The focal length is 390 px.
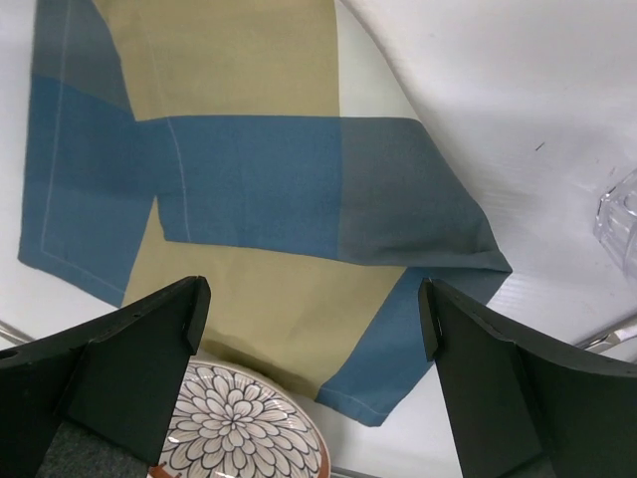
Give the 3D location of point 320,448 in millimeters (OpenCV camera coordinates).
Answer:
(-6, 188, 343)

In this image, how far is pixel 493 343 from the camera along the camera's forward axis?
88 millimetres

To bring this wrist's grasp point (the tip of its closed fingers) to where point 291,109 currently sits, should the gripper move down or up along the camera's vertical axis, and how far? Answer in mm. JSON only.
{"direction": "up", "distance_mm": 100}

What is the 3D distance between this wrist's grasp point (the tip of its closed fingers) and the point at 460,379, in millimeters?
62

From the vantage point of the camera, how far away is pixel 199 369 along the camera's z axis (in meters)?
0.357

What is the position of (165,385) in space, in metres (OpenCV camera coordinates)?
(-0.049, 0.046, 0.119)

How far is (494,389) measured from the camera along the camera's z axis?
0.088 meters

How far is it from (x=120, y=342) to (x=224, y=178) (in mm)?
198

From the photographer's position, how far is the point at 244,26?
23.3 centimetres

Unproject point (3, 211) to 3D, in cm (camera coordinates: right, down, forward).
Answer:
(-28.2, -2.1, 33.6)

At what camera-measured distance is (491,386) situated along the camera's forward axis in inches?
3.55

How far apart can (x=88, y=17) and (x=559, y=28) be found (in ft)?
0.954

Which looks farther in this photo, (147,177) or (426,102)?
(147,177)

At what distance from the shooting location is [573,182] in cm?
24.5

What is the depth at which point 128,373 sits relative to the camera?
9.7 cm

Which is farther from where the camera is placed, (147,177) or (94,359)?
(147,177)

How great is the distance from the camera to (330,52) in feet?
0.748

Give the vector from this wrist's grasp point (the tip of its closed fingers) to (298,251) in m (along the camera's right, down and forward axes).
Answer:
(-0.015, -0.008, 0.136)

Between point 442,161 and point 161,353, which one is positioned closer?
point 161,353

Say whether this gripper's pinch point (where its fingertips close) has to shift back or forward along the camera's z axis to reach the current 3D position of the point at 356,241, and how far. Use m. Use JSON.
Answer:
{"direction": "forward", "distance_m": 0.110}

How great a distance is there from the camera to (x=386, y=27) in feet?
0.750

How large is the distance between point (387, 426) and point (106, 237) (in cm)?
30.0

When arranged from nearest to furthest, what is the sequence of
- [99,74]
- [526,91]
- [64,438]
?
[64,438], [526,91], [99,74]

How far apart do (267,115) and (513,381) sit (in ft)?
0.722

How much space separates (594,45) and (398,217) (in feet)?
0.470

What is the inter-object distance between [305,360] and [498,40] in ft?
0.884

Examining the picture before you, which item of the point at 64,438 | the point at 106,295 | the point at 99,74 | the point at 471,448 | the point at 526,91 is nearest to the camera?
the point at 64,438
